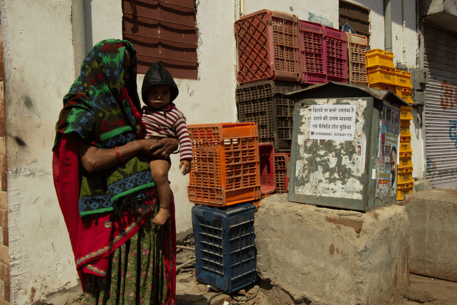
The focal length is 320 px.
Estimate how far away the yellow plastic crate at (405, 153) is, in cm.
452.3
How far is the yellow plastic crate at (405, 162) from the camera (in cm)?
444.1
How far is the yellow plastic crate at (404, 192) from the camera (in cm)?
430.9
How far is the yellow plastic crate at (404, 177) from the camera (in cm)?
435.2
